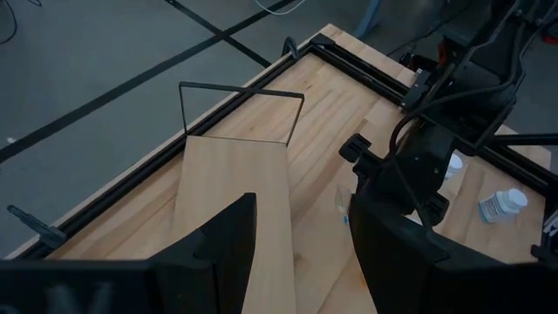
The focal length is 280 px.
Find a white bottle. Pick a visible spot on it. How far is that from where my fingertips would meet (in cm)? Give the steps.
Where the fingertips would meet: pixel (307, 209), depth ≈ 11.0 cm
White bottle: pixel (500, 206), depth ≈ 57.9 cm
Ahead = object depth - fingertip depth = 57.9 - 11.0 = 46.9 cm
Right of the fingertips ≈ 44.6 cm
Down from the fingertips ≈ 7.7 cm
Straight-line distance = √(ahead² + right² + down²) = √(46.9² + 44.6² + 7.7²) = 65.2 cm
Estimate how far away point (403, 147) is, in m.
0.328
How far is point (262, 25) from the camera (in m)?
2.357
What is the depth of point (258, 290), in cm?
42.2
